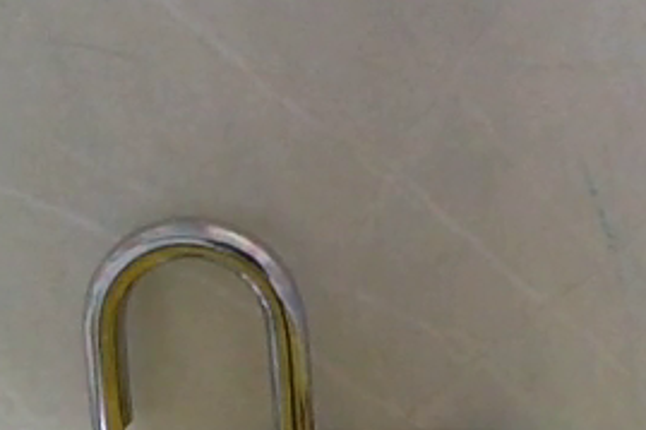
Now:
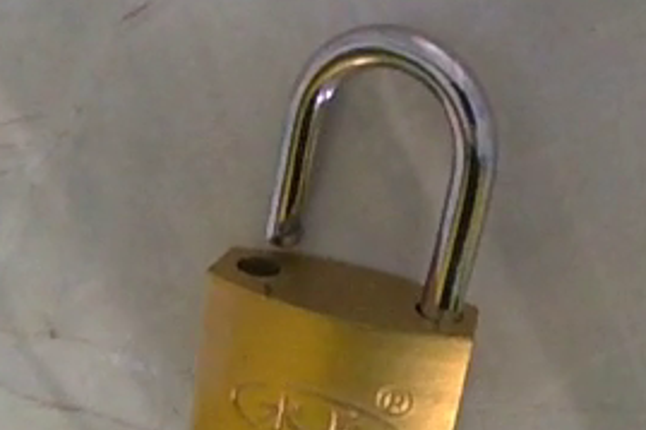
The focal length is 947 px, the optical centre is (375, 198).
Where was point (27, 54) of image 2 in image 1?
out of view
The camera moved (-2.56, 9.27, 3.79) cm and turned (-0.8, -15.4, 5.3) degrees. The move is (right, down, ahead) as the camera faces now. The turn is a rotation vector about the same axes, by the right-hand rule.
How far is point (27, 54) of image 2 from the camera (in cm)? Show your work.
Match in image 1: out of view, so can't triangulate
Depth by eye ≈ 9.3 cm
